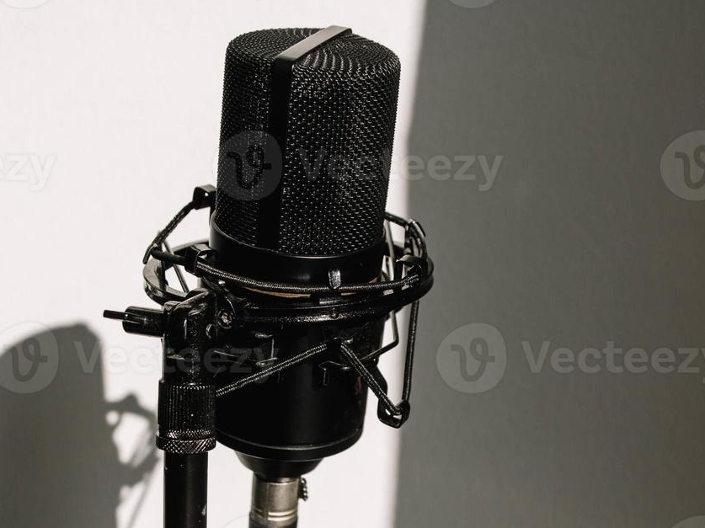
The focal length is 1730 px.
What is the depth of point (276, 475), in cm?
68.3
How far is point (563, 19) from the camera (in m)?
0.834
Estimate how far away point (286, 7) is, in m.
0.826
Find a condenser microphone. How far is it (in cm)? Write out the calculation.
Location: (303, 227)
Edges: (292, 476), (311, 30)
Apparent span = √((311 - 292)² + (476 - 30)²) = 446 px
Real span ≈ 16.5 cm
Distance = focal length · real span / apparent span = 1730 · 16.5 / 446 = 64.0 cm
